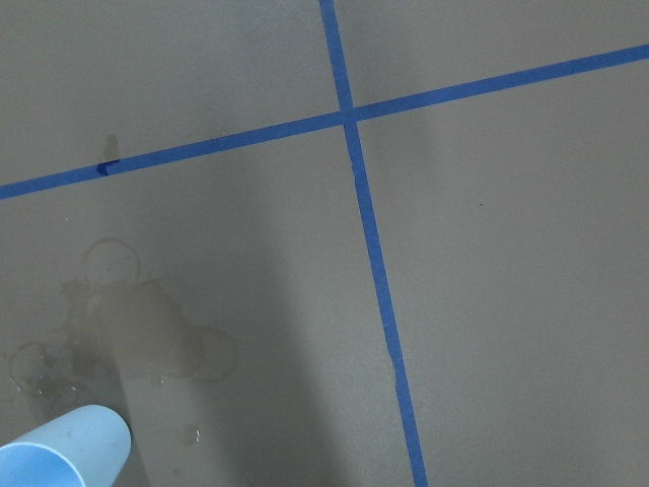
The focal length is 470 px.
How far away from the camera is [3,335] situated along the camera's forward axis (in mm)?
365

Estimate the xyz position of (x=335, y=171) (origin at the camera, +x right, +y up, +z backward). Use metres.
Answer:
(0.008, 0.052, -0.346)

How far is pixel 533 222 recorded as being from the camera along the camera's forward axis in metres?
0.344

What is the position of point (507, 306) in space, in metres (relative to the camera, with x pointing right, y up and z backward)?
(0.136, -0.049, -0.349)

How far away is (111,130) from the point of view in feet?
1.148

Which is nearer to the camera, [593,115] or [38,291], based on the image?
[593,115]

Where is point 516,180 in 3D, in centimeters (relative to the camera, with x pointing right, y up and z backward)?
(14.0, 4.5, -34.2)

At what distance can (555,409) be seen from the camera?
1.159 ft

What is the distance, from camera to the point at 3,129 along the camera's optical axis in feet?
1.157

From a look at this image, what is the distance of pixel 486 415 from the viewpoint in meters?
0.355

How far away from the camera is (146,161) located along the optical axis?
350 millimetres

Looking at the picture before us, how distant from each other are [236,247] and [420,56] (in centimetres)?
19.4

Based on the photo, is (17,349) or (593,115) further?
(17,349)

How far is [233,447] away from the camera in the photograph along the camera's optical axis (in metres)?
0.365

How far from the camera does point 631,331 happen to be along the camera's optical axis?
34.7 centimetres

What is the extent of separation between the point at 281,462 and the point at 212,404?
0.230 feet

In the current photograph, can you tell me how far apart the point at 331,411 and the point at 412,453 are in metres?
0.070

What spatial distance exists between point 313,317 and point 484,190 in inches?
6.20

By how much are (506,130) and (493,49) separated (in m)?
0.059

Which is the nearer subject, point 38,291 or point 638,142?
point 638,142

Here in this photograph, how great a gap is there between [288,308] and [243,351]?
48 mm
